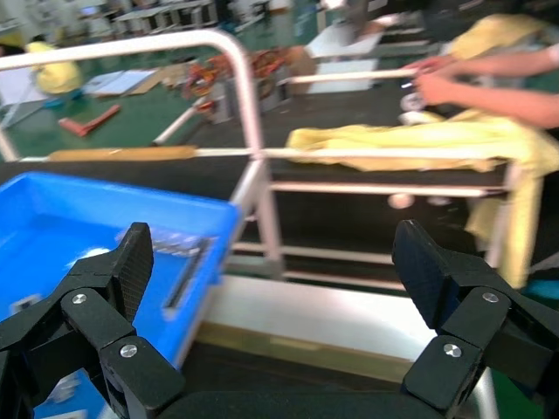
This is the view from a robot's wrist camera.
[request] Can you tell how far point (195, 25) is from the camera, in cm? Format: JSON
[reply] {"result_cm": 515.9}
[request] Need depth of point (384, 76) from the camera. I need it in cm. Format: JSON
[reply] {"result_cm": 149.1}
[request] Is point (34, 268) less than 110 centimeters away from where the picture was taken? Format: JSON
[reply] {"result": true}
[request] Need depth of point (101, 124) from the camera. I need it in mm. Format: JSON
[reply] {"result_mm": 3157}
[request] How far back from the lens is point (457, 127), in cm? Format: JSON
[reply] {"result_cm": 100.2}
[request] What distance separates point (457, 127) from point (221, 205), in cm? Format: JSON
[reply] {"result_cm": 76.2}
